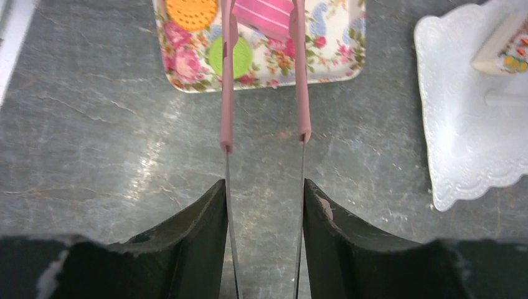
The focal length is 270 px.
If a hook dragged the cake slice seen at (501, 58) horizontally until it lined up with the picture's centre, would it move left or right?
(1) right (2) left
2
If the camera rolled a half turn around its lens axis, which side of the image would the cake slice seen at (501, 58) be on, right or left?
(1) left (2) right
1
If the image gets a direction arrow showing which way the gripper must move to reach the orange round toy biscuit seen at (191, 12), does it point right or left?
(1) right (2) left
2
